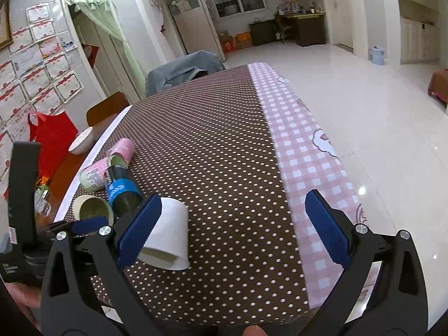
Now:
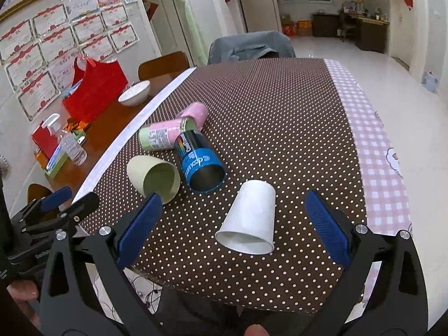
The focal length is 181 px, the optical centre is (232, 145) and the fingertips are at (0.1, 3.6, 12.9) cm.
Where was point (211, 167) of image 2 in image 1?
[127, 195]
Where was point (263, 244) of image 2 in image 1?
[178, 259]
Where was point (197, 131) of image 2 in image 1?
[120, 165]
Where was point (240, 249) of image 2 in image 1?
[163, 266]
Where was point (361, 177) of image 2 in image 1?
[278, 171]
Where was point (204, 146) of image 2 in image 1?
[122, 177]
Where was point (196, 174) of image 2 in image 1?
[116, 203]
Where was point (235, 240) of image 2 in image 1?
[156, 258]
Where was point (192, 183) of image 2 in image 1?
[116, 212]
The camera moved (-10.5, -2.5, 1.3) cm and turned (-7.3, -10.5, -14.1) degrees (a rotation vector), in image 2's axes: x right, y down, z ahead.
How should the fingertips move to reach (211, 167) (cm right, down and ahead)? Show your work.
Same point in image 1: (127, 195)
Lens distortion: too large to triangulate
Depth ≈ 28.9 cm
Right of the camera ≈ -3.4 cm
Down from the camera ≈ 3.7 cm
Offset = (right, down, depth) − fingertips = (-3.4, 3.7, 28.9) − (0.1, 3.6, 12.9) = (-3.5, 0.1, 16.0) cm
If I closed now, would that point be between the fingertips? no
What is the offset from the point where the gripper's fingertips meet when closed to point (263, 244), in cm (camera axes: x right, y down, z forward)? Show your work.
Same point in image 1: (178, 259)
Lens distortion: too large to triangulate
Depth ≈ 20.6 cm
Right of the camera ≈ 4.1 cm
Down from the camera ≈ 12.9 cm
Offset = (right, down, depth) − fingertips = (4.1, 12.9, 20.6) − (0.1, 3.6, 12.9) = (4.0, 9.3, 7.7) cm
If I closed now, would that point be between the fingertips? no
